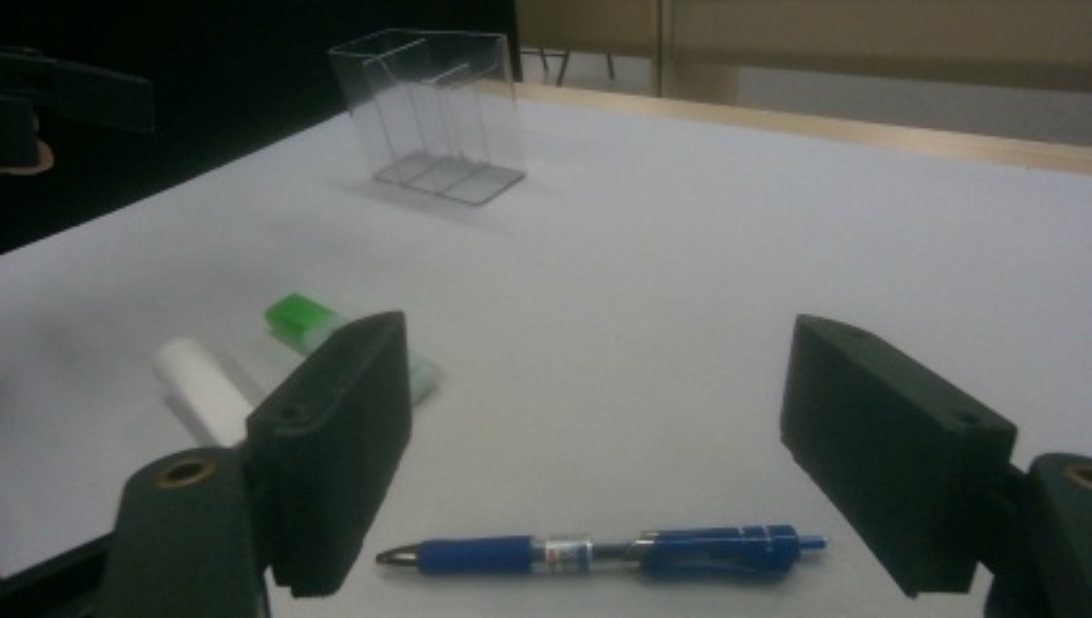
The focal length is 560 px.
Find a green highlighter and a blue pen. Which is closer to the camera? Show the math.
Green highlighter: at (305, 323), depth ≈ 29.6 cm
Blue pen: at (753, 549), depth ≈ 17.6 cm
Comparison: 17.6 < 29.6
Closer: blue pen
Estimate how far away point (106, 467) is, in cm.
25.0
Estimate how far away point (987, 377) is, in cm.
23.0
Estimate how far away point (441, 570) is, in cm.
18.7
